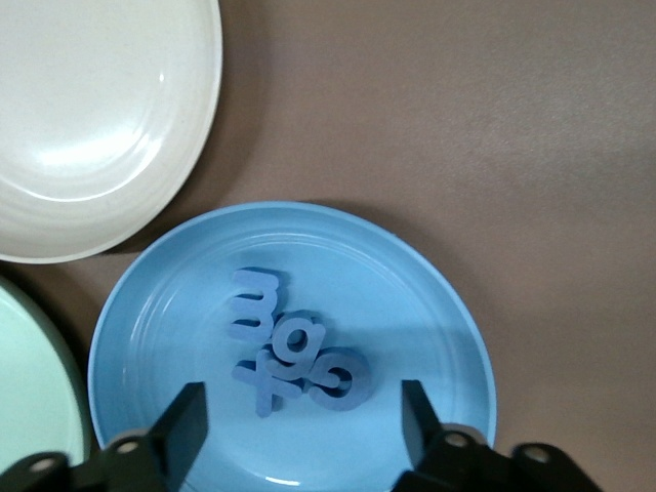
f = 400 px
Which do the jaws come closer to, the blue plate @ column 385, row 306 or the pale green round plate @ column 44, row 412?
Options: the pale green round plate | the blue plate
Answer: the blue plate
